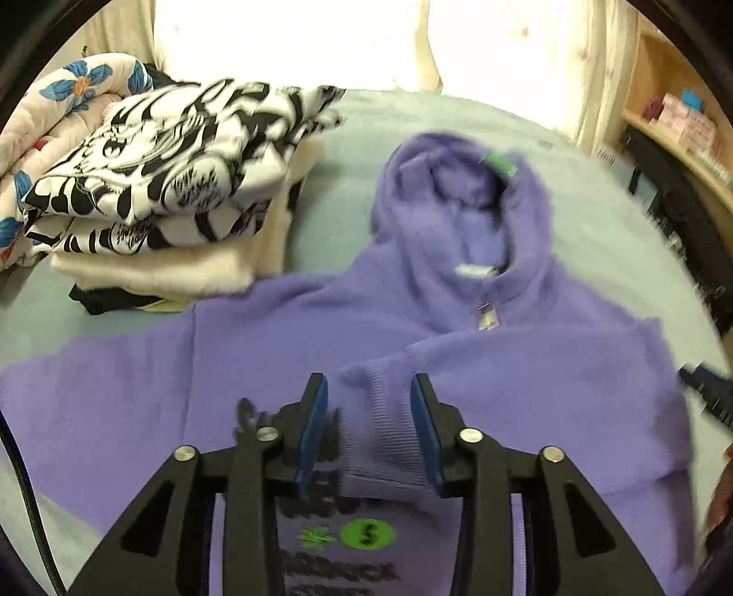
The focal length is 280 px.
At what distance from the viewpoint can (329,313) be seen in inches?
8.25

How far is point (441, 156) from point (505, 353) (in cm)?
26.6

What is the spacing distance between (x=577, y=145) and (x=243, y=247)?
1.300 meters

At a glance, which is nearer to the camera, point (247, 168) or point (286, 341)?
point (247, 168)

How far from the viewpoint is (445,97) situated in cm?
68.8

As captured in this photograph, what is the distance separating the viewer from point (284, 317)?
205 mm

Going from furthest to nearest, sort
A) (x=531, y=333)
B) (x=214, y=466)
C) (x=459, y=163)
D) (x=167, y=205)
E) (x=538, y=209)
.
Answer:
1. (x=459, y=163)
2. (x=538, y=209)
3. (x=531, y=333)
4. (x=167, y=205)
5. (x=214, y=466)

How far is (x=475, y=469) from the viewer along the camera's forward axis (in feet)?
0.203

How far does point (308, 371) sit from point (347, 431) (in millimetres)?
48

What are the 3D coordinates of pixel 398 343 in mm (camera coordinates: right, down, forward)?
(23, 22, 198)

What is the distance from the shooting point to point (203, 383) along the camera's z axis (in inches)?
6.66

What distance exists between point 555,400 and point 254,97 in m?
0.359

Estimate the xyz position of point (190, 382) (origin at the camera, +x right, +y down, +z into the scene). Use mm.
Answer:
(-123, 50, 168)

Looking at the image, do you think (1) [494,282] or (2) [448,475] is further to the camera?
(1) [494,282]

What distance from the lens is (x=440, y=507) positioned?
0.434 feet

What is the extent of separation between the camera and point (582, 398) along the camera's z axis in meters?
0.168

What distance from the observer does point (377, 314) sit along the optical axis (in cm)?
21.1

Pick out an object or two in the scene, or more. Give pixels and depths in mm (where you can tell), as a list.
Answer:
- hoodie (458,367): 187 mm
- flowered quilt (55,115)
